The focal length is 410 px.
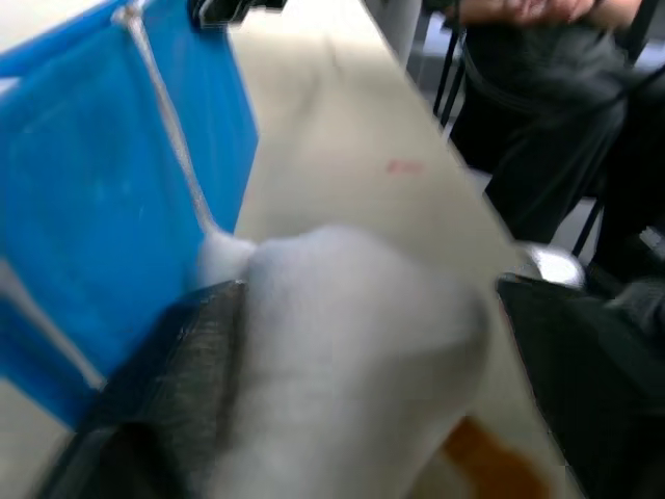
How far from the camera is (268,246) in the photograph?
106 mm

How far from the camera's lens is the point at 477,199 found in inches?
8.22

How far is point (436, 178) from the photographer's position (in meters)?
0.220

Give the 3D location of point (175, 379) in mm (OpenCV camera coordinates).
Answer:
(-25, 21, 64)

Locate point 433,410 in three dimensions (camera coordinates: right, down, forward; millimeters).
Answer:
(20, 33, 83)

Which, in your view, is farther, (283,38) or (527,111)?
(527,111)

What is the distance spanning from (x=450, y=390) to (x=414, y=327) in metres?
0.015

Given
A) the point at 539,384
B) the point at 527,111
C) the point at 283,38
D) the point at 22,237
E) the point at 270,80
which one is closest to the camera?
the point at 22,237

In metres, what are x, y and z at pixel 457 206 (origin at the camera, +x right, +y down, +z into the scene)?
(0.061, -0.020, 0.203)

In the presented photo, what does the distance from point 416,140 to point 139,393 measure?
0.735 ft

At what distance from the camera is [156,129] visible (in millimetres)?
99

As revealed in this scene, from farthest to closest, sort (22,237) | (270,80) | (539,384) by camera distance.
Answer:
(270,80) > (539,384) > (22,237)

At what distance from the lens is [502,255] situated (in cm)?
17.8

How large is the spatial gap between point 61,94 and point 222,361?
0.185 ft

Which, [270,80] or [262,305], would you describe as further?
[270,80]

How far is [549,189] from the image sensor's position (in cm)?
84.7

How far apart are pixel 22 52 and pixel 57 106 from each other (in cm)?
1.2

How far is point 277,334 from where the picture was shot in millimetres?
86

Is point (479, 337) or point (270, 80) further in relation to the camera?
point (270, 80)

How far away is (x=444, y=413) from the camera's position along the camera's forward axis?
0.278ft

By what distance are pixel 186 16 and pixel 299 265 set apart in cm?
9.9

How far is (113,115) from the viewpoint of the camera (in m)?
0.084

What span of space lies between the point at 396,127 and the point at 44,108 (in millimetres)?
220
